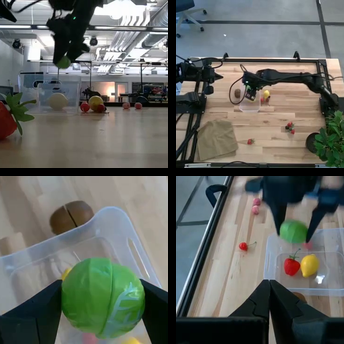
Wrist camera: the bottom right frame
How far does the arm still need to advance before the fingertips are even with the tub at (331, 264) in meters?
0.256
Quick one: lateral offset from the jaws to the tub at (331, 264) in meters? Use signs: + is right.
0.174
